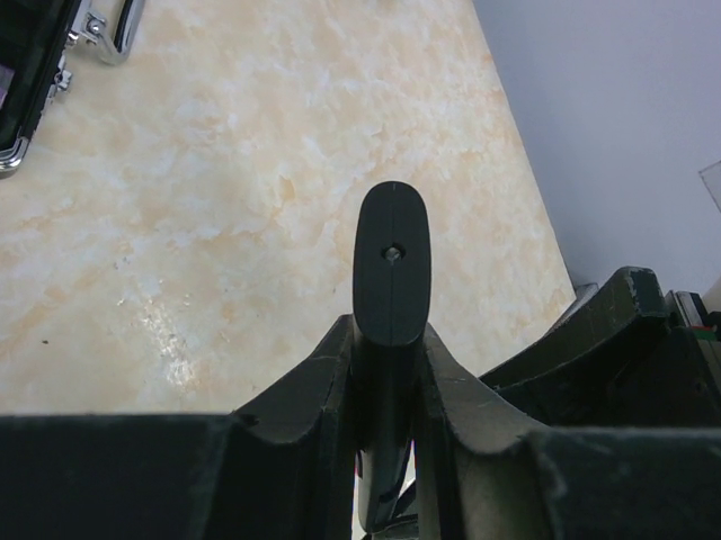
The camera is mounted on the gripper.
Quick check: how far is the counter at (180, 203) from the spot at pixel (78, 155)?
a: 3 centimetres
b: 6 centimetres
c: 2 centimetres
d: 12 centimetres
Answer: b
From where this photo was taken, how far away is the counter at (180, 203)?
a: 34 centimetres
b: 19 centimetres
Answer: a
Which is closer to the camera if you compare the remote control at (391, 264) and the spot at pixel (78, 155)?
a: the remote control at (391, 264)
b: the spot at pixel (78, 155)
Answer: a
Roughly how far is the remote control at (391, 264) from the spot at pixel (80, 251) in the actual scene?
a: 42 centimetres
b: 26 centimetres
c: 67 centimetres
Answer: b
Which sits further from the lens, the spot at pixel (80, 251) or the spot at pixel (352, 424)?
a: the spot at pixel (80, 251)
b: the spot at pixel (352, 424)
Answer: a
